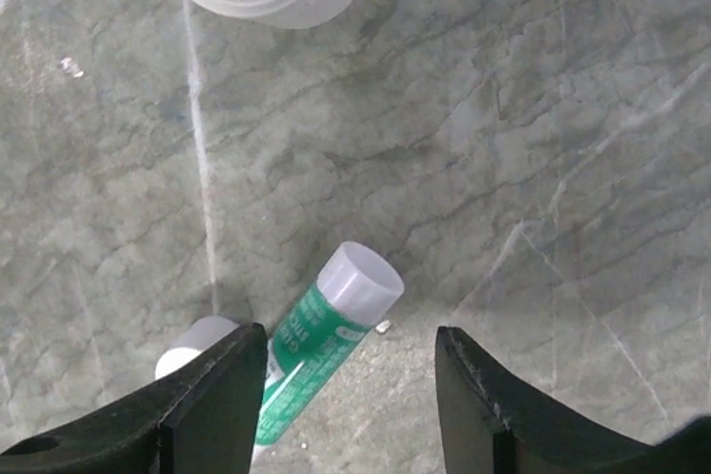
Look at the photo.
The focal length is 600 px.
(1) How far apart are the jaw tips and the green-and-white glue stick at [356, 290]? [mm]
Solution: Approximately 12 millimetres
